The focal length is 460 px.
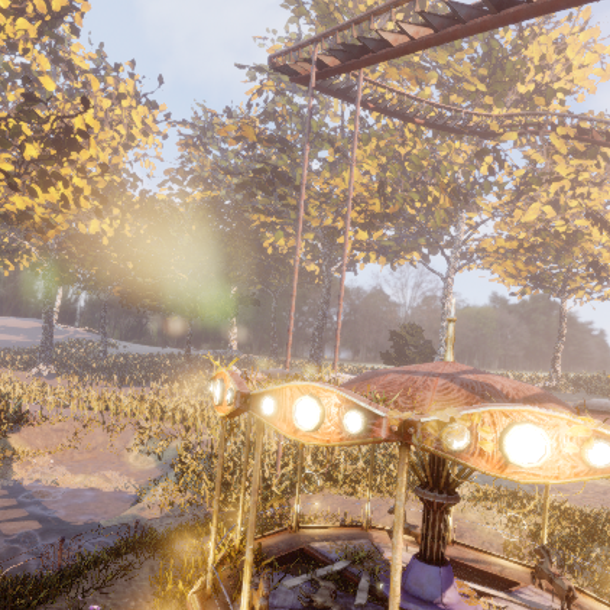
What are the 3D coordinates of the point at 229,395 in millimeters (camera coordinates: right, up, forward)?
(-1026, -1216, 5964)

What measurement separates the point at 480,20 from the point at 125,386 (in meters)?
41.1

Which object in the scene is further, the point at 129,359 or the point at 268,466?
the point at 129,359

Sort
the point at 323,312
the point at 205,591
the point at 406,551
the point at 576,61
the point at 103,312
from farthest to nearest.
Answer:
the point at 103,312 → the point at 323,312 → the point at 576,61 → the point at 406,551 → the point at 205,591

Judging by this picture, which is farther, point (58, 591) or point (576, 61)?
point (576, 61)

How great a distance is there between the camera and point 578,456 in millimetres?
4155

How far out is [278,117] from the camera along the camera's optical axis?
193 ft

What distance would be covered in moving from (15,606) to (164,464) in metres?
12.8

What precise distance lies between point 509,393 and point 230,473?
13.0 meters

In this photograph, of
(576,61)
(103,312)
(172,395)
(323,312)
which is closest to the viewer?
(172,395)

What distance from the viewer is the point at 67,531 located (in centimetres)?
1283

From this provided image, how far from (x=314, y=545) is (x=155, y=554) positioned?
3747 mm

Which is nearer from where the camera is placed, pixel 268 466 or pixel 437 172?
pixel 268 466

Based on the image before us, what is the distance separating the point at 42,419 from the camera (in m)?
20.6

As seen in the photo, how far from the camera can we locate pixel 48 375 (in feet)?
155

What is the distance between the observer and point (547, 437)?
414 centimetres

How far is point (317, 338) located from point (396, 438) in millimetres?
45748

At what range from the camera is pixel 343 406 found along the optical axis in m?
4.72

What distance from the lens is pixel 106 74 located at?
162 feet

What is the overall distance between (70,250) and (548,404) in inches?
2299

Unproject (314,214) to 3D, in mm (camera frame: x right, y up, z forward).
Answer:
(587, 8203, 44811)

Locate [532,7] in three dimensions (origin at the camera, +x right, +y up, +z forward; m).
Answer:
(5.10, 6.71, 12.08)

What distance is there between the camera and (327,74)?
19.1 m
